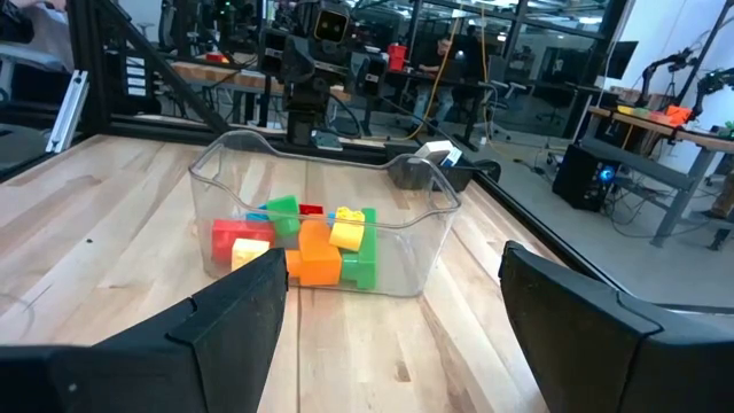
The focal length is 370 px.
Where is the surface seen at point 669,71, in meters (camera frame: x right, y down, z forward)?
(2.709, -1.182, 3.280)

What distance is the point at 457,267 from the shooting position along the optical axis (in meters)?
0.456

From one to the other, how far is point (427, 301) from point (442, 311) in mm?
19

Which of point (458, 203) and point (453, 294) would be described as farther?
point (453, 294)

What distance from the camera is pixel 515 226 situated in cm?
59.6

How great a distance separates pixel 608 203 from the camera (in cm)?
322.3

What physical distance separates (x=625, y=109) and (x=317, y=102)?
347.0 centimetres

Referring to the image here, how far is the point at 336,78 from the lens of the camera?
559 millimetres

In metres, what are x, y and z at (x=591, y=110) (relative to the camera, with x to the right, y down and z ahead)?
(2.106, -0.874, 3.437)

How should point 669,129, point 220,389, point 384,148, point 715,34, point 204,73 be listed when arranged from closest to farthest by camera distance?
point 220,389
point 384,148
point 204,73
point 669,129
point 715,34

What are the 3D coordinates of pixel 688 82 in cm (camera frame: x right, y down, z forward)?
(280.8, -106.3, 319.8)

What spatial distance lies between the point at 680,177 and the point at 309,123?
10.356ft

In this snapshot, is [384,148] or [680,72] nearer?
[384,148]

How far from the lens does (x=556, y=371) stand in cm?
8.0

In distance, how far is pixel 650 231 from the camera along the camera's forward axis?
293.2 centimetres

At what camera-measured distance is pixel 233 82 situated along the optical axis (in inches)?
64.35

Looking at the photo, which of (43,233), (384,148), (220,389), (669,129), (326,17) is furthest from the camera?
(669,129)

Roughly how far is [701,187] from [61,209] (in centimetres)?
365.8

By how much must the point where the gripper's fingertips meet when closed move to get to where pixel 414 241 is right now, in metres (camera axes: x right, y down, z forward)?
(0.037, 0.015, 0.240)

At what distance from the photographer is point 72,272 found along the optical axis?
0.336 meters

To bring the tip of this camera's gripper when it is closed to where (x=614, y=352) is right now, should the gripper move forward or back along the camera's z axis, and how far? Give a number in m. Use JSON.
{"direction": "back", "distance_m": 0.045}

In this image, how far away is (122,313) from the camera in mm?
305

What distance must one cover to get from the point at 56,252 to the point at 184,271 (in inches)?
4.78

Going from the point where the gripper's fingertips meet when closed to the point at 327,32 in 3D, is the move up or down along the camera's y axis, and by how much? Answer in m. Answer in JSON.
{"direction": "up", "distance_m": 0.268}

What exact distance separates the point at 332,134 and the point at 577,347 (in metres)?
0.766

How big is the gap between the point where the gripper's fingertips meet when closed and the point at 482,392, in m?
0.243

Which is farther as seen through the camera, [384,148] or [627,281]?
[627,281]
